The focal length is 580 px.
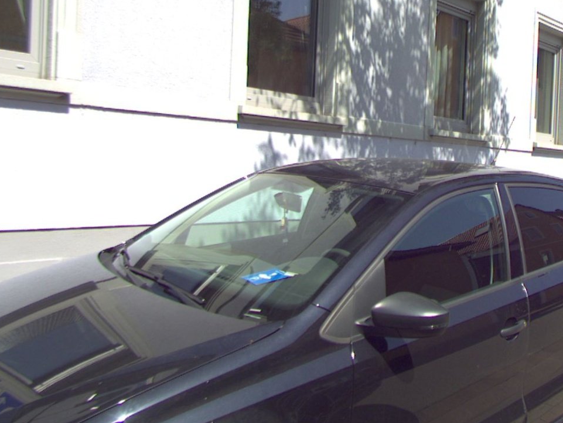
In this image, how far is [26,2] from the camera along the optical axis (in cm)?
425

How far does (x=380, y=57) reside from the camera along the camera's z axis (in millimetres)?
5904

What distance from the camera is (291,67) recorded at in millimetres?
6641

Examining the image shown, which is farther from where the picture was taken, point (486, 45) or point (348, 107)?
point (486, 45)

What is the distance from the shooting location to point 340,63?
5.60 metres

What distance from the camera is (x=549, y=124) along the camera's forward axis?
8.82m

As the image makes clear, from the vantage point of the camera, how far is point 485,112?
7133 mm

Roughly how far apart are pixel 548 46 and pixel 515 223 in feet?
21.2

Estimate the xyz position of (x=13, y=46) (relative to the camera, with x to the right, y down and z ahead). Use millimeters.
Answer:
(-1758, -1062, 4084)

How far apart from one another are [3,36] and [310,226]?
7.85 ft

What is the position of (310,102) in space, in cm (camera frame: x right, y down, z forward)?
(30, -102, 565)

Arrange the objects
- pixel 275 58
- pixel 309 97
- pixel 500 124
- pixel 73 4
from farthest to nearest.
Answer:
pixel 500 124
pixel 275 58
pixel 309 97
pixel 73 4

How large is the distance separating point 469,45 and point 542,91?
257 cm

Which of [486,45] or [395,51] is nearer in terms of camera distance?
[395,51]

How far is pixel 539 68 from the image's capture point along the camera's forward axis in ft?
28.5

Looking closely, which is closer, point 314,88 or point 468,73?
point 314,88

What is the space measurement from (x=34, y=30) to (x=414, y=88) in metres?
3.76

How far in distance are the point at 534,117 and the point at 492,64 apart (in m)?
1.25

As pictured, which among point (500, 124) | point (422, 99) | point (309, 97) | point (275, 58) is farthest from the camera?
point (500, 124)

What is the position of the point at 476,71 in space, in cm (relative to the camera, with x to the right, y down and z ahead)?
(253, -174, 719)

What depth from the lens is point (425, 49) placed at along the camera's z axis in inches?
250

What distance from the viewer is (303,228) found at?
3344mm

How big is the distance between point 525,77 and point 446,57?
53.5 inches
